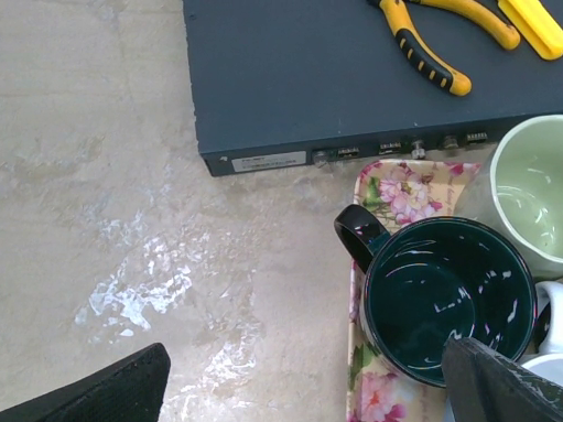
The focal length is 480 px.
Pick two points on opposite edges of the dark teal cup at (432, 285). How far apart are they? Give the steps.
Physical size ~ 8.7 cm
Endpoints: (362, 305), (522, 260)
Size in pixels = sqrt((522 - 362)**2 + (305 - 260)**2) = 166 px
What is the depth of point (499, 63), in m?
0.32
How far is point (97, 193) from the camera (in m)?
0.33
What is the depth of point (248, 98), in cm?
30.5
